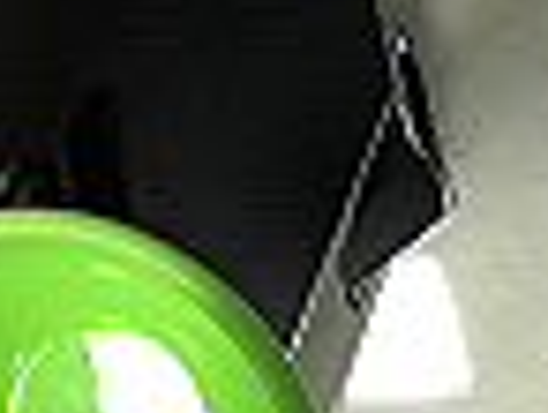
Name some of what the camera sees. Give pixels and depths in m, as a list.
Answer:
- green bowl [41, 409]: 0.180 m

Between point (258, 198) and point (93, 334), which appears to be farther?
point (258, 198)

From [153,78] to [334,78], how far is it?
0.421ft

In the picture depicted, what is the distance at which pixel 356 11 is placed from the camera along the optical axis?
449 millimetres

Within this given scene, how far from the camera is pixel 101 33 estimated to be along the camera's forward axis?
0.496m

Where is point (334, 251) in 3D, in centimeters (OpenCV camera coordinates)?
(3.7, 2.9, 43.3)

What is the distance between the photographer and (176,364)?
178 mm

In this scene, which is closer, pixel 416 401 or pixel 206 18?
pixel 206 18

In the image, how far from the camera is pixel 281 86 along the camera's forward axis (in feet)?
1.490

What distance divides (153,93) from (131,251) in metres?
0.328

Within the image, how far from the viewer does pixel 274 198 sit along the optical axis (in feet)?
1.454

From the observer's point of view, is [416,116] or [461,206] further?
[461,206]

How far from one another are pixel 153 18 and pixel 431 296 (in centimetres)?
41.9

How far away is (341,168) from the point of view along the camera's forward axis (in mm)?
434

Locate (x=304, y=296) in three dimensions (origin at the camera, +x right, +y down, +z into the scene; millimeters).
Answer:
(18, 57, 428)

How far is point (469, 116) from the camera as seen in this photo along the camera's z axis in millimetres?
718

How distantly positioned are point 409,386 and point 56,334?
61.2cm

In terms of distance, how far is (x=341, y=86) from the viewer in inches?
17.47
